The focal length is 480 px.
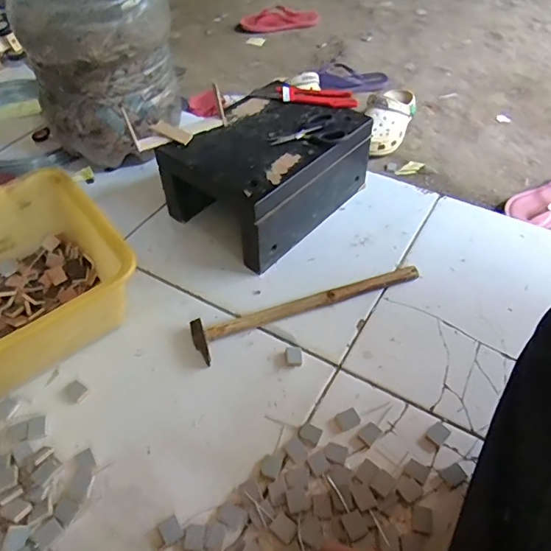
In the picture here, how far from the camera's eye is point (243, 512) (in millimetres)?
493

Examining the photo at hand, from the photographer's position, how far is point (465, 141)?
1.084 m

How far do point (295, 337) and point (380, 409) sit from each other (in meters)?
0.139

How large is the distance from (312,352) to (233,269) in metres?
0.180

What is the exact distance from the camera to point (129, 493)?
0.509 metres

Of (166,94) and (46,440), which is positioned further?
(166,94)

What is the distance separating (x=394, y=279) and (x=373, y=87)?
740mm

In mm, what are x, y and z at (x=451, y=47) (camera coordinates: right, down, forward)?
(508, -659, 1377)

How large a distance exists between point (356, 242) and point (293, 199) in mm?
139

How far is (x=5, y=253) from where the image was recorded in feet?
2.296

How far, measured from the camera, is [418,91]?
4.206ft

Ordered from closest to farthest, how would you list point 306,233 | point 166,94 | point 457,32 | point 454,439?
point 454,439, point 306,233, point 166,94, point 457,32

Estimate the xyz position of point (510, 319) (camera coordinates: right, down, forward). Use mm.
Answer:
(319, 59, 645)

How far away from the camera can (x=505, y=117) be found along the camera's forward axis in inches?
44.71

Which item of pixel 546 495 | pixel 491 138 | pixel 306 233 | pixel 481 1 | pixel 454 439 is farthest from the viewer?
pixel 481 1

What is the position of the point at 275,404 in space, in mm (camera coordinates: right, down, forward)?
(0, 154, 567)

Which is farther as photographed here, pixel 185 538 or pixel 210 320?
pixel 210 320

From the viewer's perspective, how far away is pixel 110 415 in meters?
0.562

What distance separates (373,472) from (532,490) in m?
0.165

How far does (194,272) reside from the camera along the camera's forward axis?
710mm

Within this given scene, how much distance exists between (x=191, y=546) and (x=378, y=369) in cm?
29.2

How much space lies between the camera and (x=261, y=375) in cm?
59.4

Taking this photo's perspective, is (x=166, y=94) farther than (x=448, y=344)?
Yes
